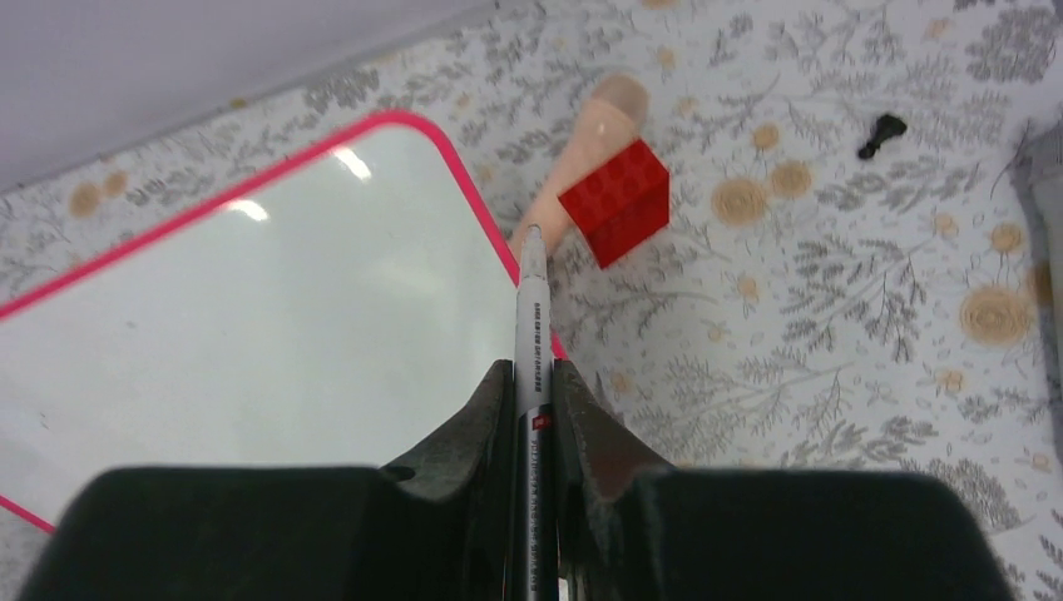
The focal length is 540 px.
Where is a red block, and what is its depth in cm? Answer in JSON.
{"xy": [614, 203], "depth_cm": 33.2}
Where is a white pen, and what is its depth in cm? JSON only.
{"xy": [533, 545], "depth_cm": 9.5}
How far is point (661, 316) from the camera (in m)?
0.408
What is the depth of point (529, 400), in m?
0.122
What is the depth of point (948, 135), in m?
0.384
